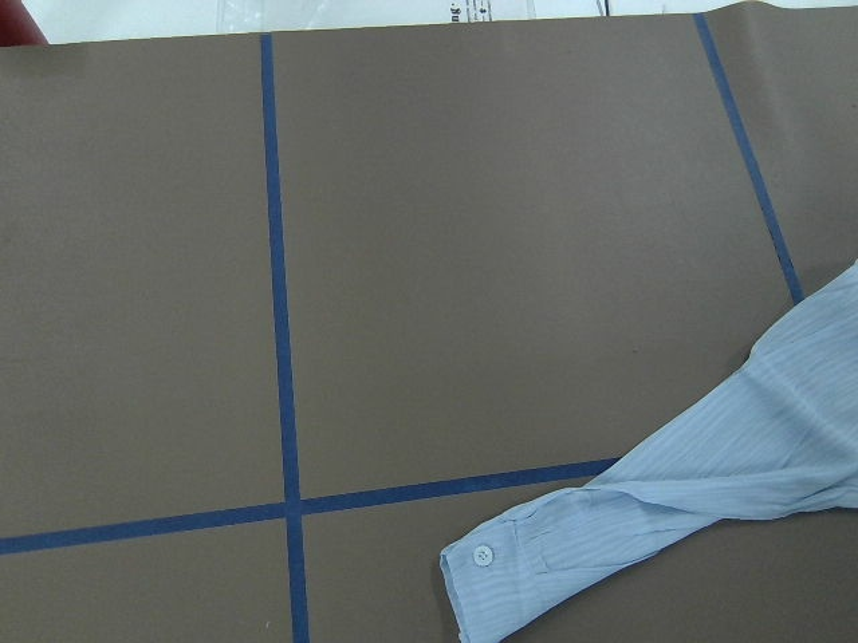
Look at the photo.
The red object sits 555 millimeters from the camera.
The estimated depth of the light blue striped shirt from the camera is 448 millimeters.
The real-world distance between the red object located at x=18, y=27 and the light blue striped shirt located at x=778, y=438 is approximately 720 millimeters.
